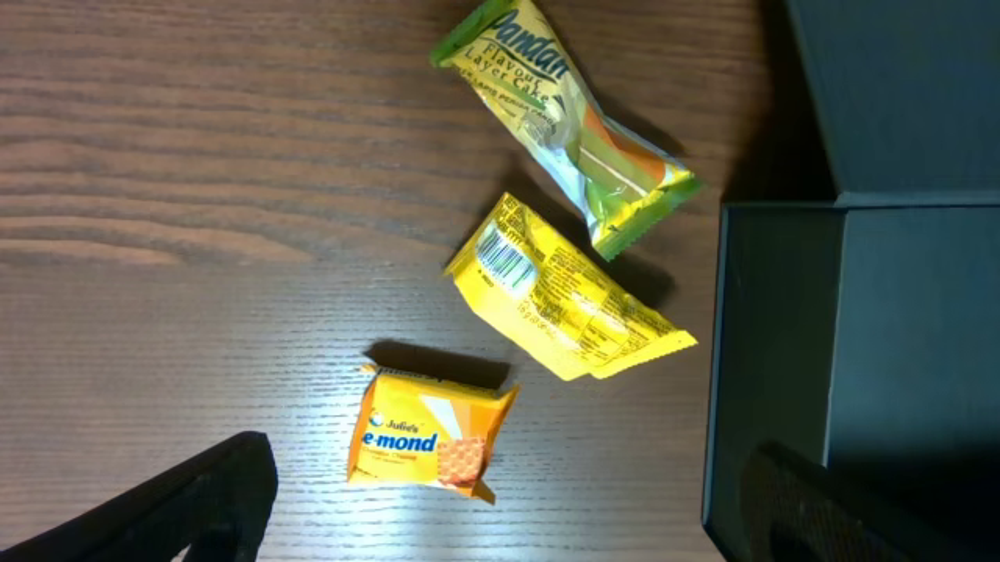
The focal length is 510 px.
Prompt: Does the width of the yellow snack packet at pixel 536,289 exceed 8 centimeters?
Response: No.

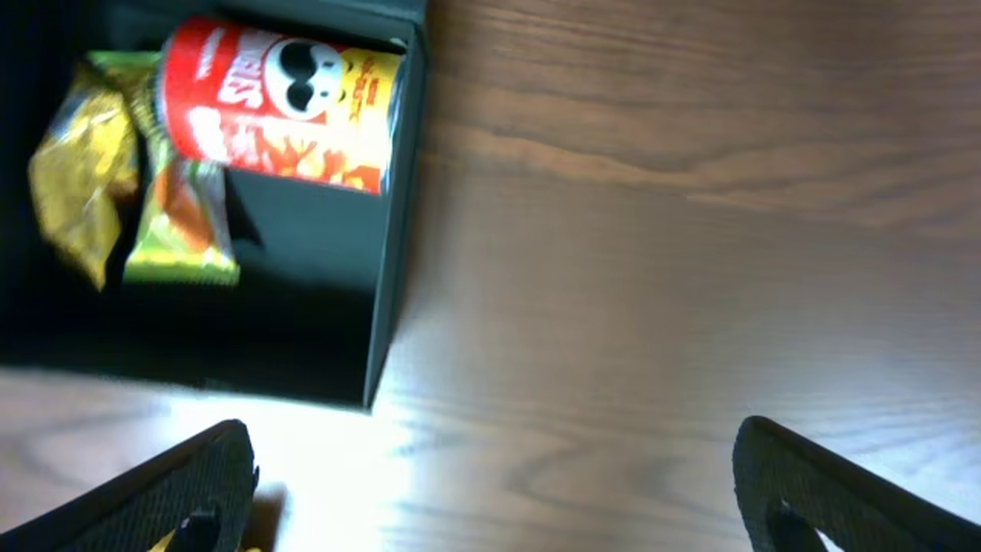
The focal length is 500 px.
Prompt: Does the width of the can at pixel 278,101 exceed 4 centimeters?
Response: Yes.

